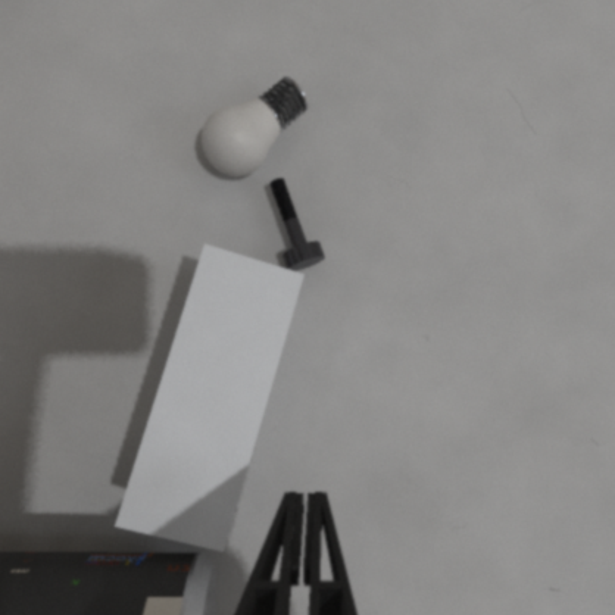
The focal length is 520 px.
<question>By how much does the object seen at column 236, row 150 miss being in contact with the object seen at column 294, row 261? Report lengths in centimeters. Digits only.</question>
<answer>0.6</answer>
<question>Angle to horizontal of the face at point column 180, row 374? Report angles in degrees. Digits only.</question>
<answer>0</answer>
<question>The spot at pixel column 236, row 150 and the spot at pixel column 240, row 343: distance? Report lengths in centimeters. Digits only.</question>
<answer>7.0</answer>
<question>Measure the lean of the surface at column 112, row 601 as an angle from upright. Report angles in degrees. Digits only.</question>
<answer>29</answer>
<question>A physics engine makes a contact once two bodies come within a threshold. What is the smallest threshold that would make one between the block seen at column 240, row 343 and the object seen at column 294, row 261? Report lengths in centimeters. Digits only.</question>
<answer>0.8</answer>
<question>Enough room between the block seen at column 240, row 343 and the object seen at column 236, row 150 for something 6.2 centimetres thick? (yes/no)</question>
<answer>no</answer>
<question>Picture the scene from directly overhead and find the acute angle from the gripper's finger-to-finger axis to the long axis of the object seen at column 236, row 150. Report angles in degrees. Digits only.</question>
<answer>43</answer>
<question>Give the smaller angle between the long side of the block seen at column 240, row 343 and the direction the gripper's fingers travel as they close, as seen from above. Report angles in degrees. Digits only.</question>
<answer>75</answer>
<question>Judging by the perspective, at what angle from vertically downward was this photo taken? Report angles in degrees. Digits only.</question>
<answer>10</answer>
